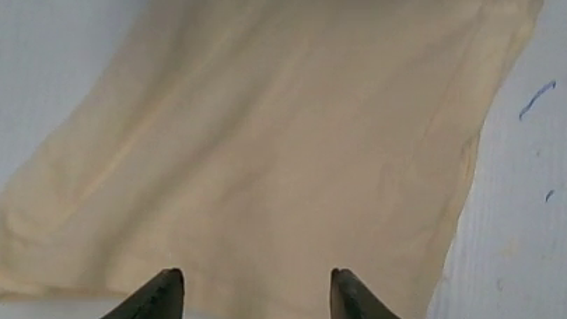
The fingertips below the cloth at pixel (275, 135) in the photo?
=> yes
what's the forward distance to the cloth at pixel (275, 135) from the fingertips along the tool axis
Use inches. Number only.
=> 4.2
